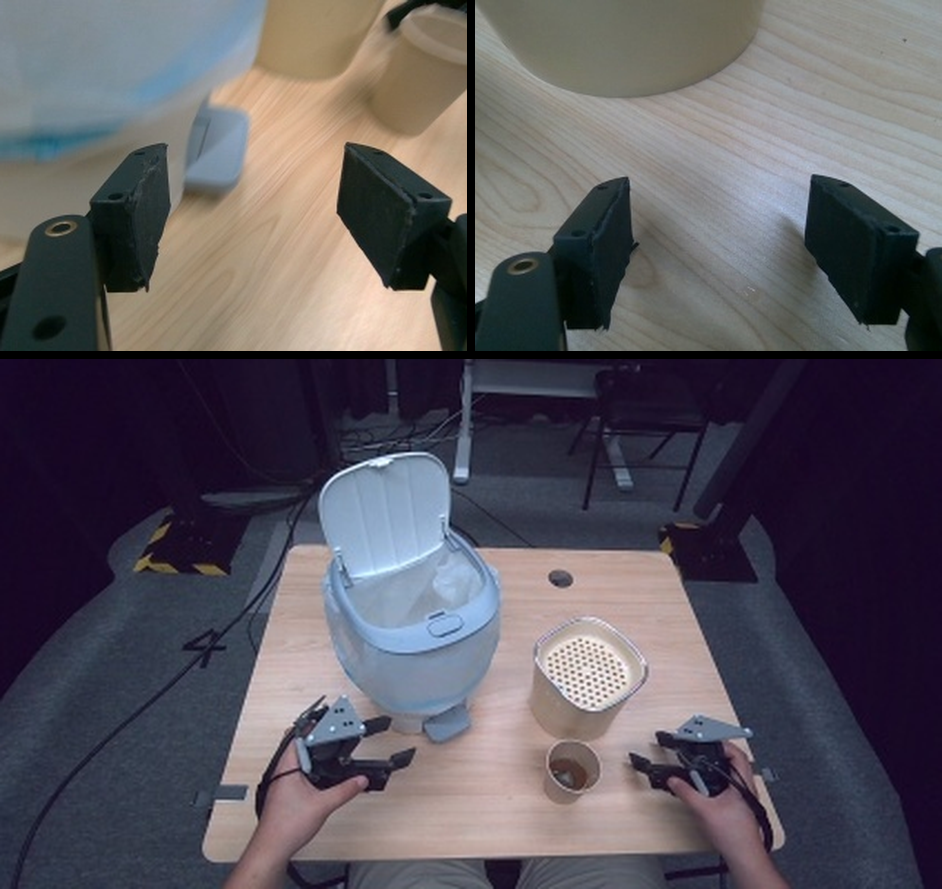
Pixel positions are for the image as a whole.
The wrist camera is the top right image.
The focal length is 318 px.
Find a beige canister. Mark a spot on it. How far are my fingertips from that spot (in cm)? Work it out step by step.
Where the fingertips would meet: pixel (718, 199), depth: about 11.2 cm
Beige canister: pixel (620, 38), depth: about 11.0 cm
Ahead = object depth - fingertip depth = 11.0 - 11.2 = -0.2 cm
Right of the fingertips: about -3.4 cm
Down from the fingertips: about -5.6 cm
Straight-line distance = sqrt(ahead^2 + right^2 + down^2) = sqrt((-0.2)^2 + (-3.4)^2 + (-5.6)^2) = 6.6 cm
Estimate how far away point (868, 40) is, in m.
0.16
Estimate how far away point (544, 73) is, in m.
0.14
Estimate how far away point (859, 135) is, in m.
0.13
